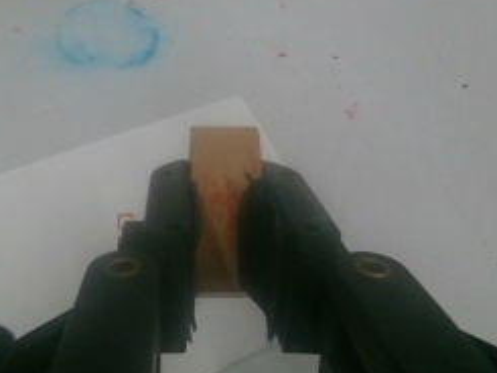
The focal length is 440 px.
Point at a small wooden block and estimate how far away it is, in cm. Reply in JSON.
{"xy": [224, 191], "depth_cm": 10.5}
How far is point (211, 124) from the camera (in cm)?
19.2
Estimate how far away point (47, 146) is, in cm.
18.0
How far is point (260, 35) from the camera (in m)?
0.220
